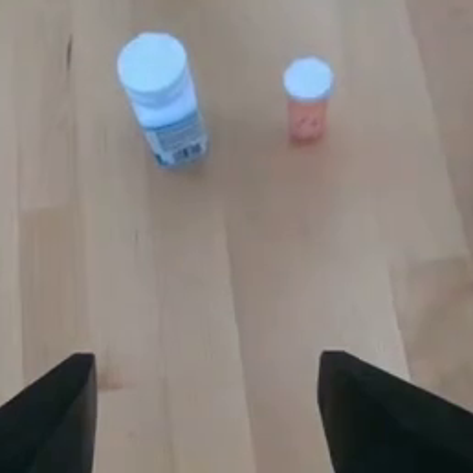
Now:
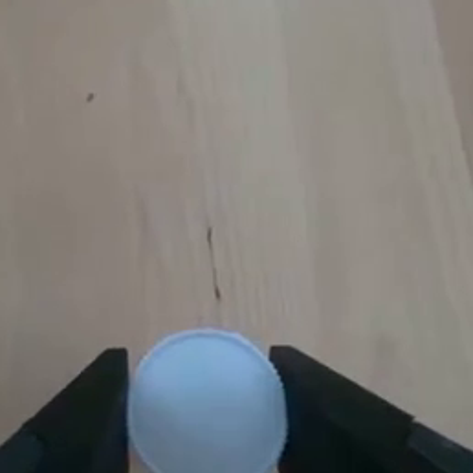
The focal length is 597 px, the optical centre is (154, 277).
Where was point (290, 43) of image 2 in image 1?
out of view
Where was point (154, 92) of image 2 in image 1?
[273, 13]
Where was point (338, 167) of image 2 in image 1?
[354, 32]
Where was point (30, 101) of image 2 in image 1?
[220, 23]
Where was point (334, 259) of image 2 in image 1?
[354, 67]
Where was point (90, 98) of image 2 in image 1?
[245, 19]
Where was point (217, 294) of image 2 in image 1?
hidden
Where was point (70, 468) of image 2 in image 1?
on the gripper
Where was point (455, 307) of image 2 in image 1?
[405, 78]
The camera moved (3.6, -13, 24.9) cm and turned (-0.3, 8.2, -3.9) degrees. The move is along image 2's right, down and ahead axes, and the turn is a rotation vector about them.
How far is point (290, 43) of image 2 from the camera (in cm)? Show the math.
In image 1: out of view, so can't triangulate
Depth by eye ≈ 18.1 cm
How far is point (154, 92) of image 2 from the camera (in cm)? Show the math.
In image 1: (273, 13)
Lens distortion: small
Without the rotation = (273, 13) rotated by (0.3, -8.2, 3.9) degrees = (204, 20)
Shift in y = 20 - 92 = -72 px
Pixels from centre = 20 - 277 = -257 px
Depth = (focal length * move down - pixels from centre * move ahead) / shift = (597 * (-13) - (-257) * 24.9) / (-72) = (-7761 - (-6399.3)) / (-72) = -1361.7 / (-72) = 18.9 cm
